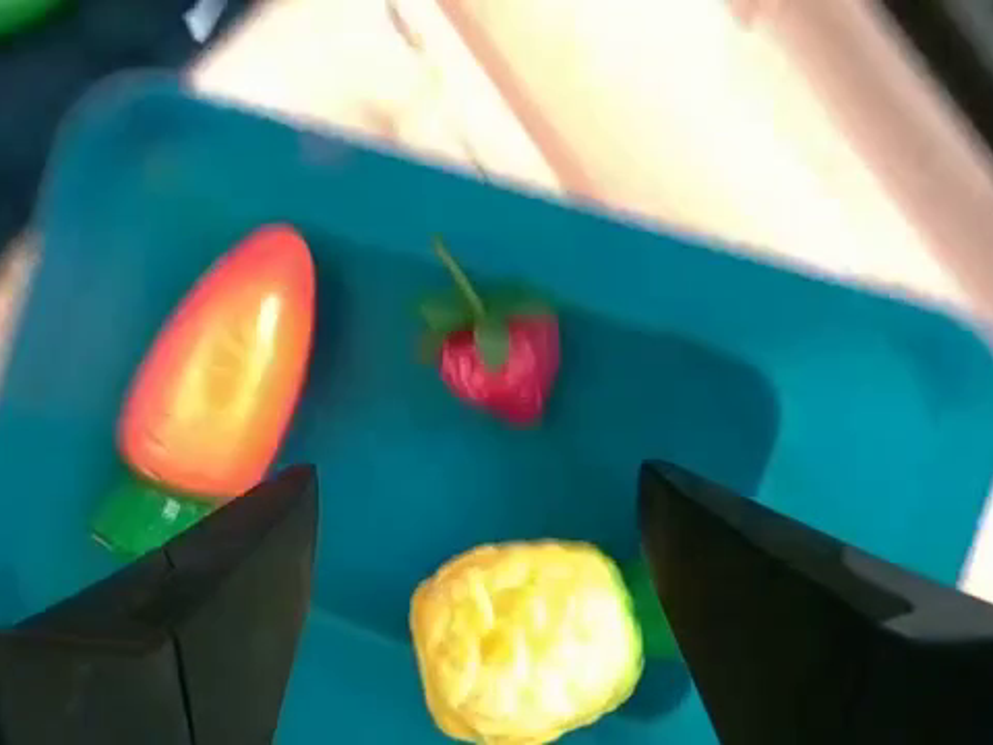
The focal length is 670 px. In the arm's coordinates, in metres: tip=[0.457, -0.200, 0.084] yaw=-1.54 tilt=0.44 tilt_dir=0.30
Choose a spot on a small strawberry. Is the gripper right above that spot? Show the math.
Small strawberry: at (495, 342)
Where the gripper would land: (496, 456)
Gap right in the image: about 0.000 m
Gap up in the image: about 0.029 m
Image right, in the arm's axes = (cos(yaw), sin(yaw)) = (cos(-1.54), sin(-1.54)) = (0.031, -1.000)
Image up, in the arm's axes = (-sin(yaw), cos(yaw)) = (1.000, 0.031)
Move = gap right * image right + gap up * image up = 0.000 * (0.031, -1.000) + 0.029 * (1.000, 0.031) = (0.029, 0.001) m
Target = tip + move = (0.457, -0.200) + (0.029, 0.001) = (0.486, -0.199) m
Distance to move = sqrt(0.029^2 + 0.001^2) = 0.029 m
Lined up (within 0.02 m)? 0.029 >= 0.02, so no
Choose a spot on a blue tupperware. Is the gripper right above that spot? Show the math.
Blue tupperware: at (756, 373)
Where the gripper would land: (496, 456)
Gap right in the image: about 0.072 m
Gap up in the image: about 0.023 m
Image right, in the arm's axes = (cos(yaw), sin(yaw)) = (cos(-1.54), sin(-1.54)) = (0.031, -1.000)
Image up, in the arm's axes = (-sin(yaw), cos(yaw)) = (1.000, 0.031)
Move = gap right * image right + gap up * image up = 0.072 * (0.031, -1.000) + 0.023 * (1.000, 0.031) = (0.025, -0.071) m
Target = tip + move = (0.457, -0.200) + (0.025, -0.071) = (0.482, -0.271) m
Distance to move = sqrt(0.025^2 + (-0.071)^2) = 0.075 m
Lined up (within 0.02 m)? 0.075 >= 0.02, so no
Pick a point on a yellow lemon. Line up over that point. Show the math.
Yellow lemon: at (522, 613)
Where the gripper would land: (496, 456)
Gap right in the image: about 0.006 m
Gap up in the image: about -0.030 m
Image right, in the arm's axes = (cos(yaw), sin(yaw)) = (cos(-1.54), sin(-1.54)) = (0.031, -1.000)
Image up, in the arm's axes = (-sin(yaw), cos(yaw)) = (1.000, 0.031)
Move = gap right * image right + gap up * image up = 0.006 * (0.031, -1.000) + (-0.030) * (1.000, 0.031) = (-0.030, -0.007) m
Target = tip + move = (0.457, -0.200) + (-0.030, -0.007) = (0.427, -0.207) m
Distance to move = sqrt((-0.030)^2 + (-0.007)^2) = 0.031 m
Already lined up (within 0.02 m)? 0.031 >= 0.02, so no
